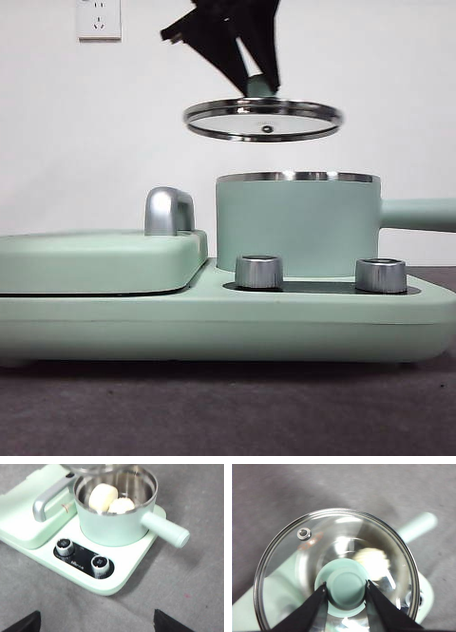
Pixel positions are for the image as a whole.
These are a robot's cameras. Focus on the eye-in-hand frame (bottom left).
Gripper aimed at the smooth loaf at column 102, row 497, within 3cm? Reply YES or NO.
NO

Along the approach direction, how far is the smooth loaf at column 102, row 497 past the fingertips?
approx. 30.8cm

